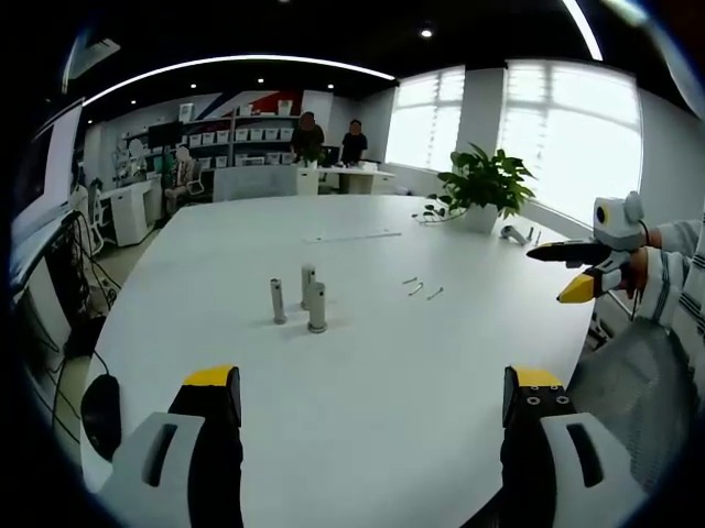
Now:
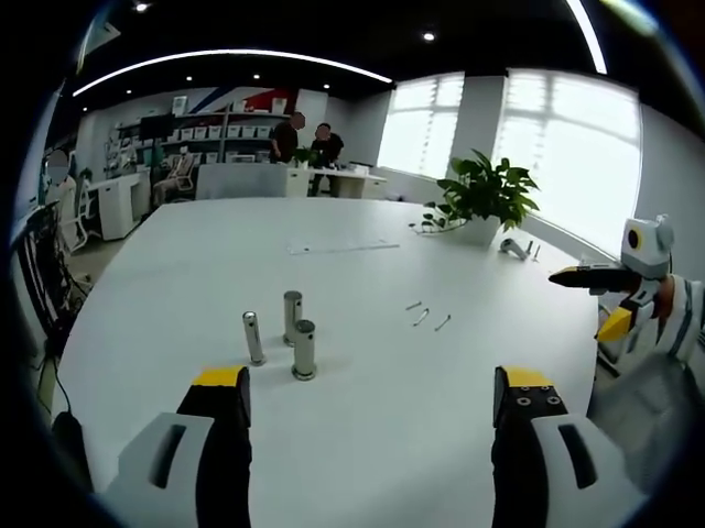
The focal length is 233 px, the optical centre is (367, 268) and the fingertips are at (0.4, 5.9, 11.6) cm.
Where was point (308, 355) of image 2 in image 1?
[320, 310]
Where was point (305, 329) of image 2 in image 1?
[317, 287]
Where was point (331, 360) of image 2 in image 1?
[340, 320]
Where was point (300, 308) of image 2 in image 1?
[314, 276]
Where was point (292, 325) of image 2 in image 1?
[308, 289]
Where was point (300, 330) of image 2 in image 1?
[313, 288]
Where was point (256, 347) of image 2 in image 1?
[279, 308]
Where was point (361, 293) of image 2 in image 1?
[366, 271]
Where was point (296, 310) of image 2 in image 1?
[311, 279]
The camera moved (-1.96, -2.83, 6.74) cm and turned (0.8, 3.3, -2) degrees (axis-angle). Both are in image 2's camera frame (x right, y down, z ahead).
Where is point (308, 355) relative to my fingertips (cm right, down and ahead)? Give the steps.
In image 1: (320, 310)
Lens distortion: too large to triangulate
Depth ≈ 19.9 cm
Right of the camera ≈ -5.5 cm
Down from the camera ≈ 8.0 cm
Offset = (right, down, depth) − fingertips = (-5.5, 8.0, 19.9) − (0.4, 5.9, 11.6) = (-5.9, 2.1, 8.3) cm
Is that point where the fingertips would close? no
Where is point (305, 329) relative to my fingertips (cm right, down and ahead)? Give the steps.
In image 1: (317, 287)
Lens distortion: too large to triangulate
Depth ≈ 19.0 cm
Right of the camera ≈ -5.3 cm
Down from the camera ≈ 5.2 cm
Offset = (right, down, depth) − fingertips = (-5.3, 5.2, 19.0) − (0.4, 5.9, 11.6) = (-5.7, -0.7, 7.4) cm
Is that point where the fingertips would close? no
